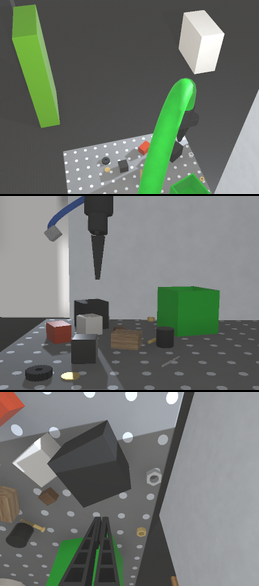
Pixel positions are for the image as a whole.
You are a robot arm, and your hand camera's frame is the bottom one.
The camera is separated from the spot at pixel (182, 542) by 36.3 inches.
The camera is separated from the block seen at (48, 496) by 8.4 inches.
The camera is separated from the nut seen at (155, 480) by 8.7 inches.
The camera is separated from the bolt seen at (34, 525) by 10.1 inches.
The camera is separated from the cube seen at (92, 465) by 5.8 inches.
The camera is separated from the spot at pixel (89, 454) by 5.6 inches.
